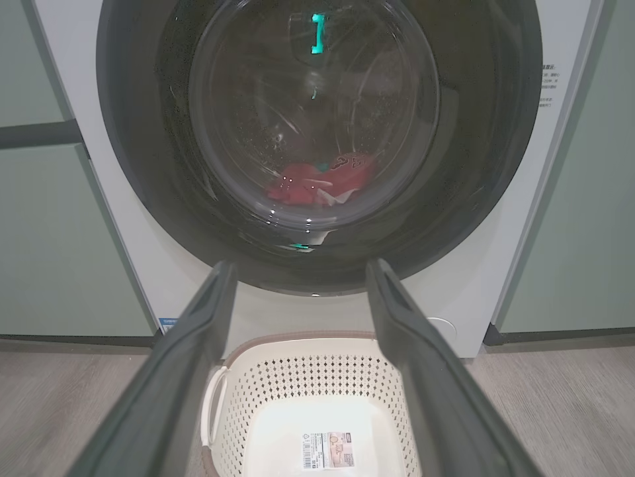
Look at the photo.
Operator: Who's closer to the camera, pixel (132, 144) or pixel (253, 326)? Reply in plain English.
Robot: Looks like pixel (132, 144).
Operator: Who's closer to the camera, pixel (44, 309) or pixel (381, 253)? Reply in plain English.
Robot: Looks like pixel (381, 253).
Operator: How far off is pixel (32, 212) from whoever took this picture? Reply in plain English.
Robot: Looks like 50.6 cm.
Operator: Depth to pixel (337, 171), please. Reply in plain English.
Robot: About 53.1 cm.
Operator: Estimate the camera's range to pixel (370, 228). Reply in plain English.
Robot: 47.1 cm.
